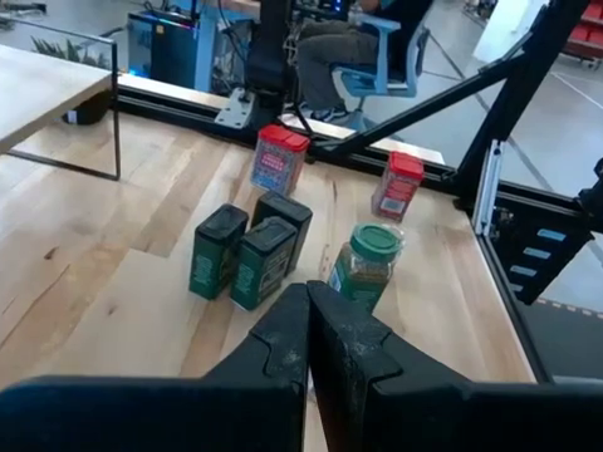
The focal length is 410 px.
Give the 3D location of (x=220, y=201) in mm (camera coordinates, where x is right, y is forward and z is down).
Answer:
(-113, 554, -34)

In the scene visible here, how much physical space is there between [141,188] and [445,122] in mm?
3231

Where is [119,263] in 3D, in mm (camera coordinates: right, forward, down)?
(-195, 419, 40)

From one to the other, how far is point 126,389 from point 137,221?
18.98 inches

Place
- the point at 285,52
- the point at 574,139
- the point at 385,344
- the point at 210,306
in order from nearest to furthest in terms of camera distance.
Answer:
1. the point at 385,344
2. the point at 210,306
3. the point at 285,52
4. the point at 574,139

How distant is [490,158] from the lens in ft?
2.196

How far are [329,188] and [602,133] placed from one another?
14.692 feet

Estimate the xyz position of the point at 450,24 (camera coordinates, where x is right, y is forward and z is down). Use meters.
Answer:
(1.816, 5.182, -2.480)

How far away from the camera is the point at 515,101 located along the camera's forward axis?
2.115 feet

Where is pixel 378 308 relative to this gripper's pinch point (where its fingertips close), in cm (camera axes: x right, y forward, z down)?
(8.5, 35.5, 7.2)

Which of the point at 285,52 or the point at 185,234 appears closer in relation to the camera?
the point at 185,234

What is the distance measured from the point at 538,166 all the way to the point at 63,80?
335.5 centimetres

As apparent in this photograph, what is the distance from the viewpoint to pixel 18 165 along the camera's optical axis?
50.9cm

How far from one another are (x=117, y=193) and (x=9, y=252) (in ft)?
0.499

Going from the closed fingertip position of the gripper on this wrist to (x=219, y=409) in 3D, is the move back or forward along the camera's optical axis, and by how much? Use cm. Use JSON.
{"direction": "back", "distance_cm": 7.6}

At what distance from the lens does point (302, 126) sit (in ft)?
2.592

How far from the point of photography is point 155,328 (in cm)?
36.7

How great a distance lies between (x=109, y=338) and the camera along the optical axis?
13.64 inches

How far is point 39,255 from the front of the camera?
0.399 metres

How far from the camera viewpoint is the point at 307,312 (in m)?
0.085

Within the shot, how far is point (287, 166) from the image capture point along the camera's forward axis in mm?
572

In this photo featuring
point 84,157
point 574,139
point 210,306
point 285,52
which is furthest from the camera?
point 574,139

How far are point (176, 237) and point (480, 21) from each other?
579.5 centimetres

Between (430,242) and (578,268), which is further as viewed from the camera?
(578,268)

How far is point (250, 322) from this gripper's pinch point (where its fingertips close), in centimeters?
30.6

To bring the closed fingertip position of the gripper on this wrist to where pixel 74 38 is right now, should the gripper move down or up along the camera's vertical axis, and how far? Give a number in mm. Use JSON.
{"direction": "up", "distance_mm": 233}
